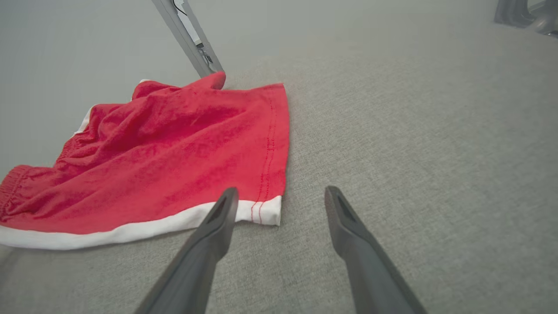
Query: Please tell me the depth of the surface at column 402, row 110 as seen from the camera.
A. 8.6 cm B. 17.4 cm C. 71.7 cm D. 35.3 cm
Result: B
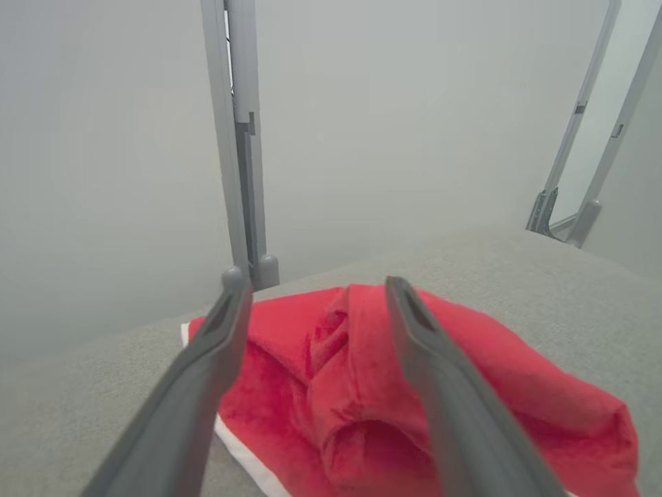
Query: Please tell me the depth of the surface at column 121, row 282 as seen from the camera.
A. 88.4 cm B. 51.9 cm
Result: B
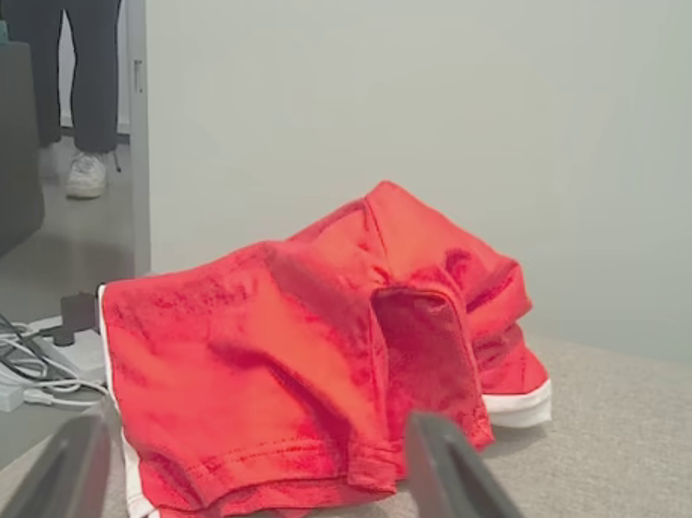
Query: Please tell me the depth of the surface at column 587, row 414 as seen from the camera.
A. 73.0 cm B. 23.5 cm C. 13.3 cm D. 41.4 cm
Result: D
